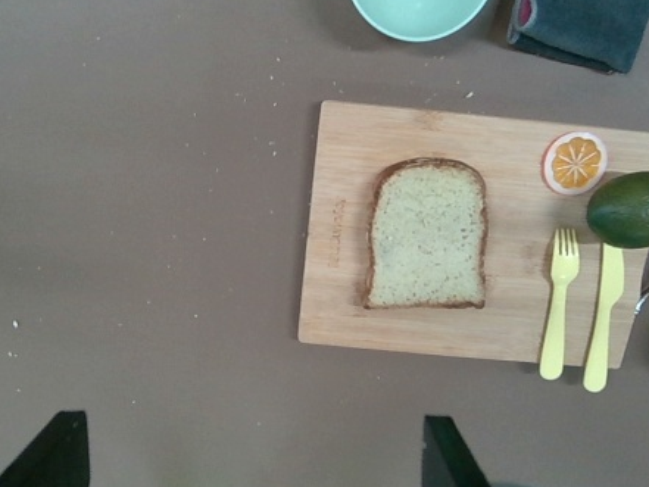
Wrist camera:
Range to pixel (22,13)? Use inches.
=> 18.9
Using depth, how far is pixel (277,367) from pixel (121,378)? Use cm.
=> 16.6
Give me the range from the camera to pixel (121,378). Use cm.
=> 59.7
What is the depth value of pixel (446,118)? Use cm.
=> 51.1
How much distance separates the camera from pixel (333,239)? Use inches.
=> 21.3
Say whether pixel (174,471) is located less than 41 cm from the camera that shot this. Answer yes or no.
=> no
